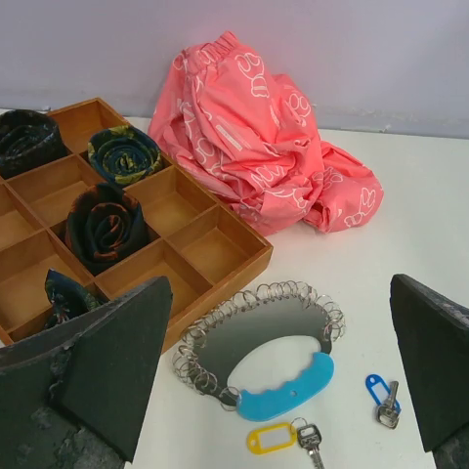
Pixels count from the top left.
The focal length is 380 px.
Should someone who says the silver key at x=388, y=415 appears left of the gripper in the wrist camera view be corrected? Answer: yes
With the origin at the silver key at x=388, y=415 and x increasing to the right in the image, is the light blue curved segment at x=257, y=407's x coordinate positive or negative? Answer: negative
